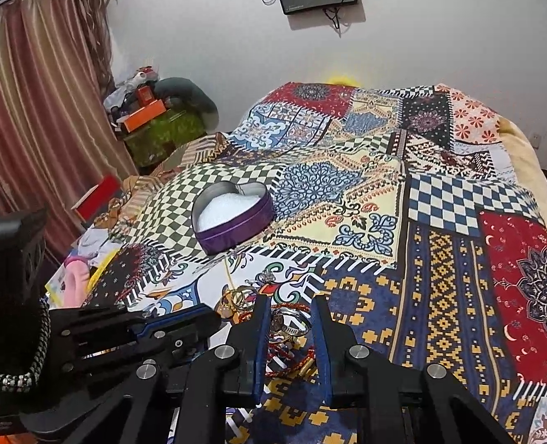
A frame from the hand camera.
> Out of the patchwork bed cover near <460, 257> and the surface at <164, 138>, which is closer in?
patchwork bed cover near <460, 257>
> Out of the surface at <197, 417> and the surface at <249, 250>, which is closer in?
surface at <197, 417>
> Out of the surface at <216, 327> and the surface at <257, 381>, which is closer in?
surface at <257, 381>
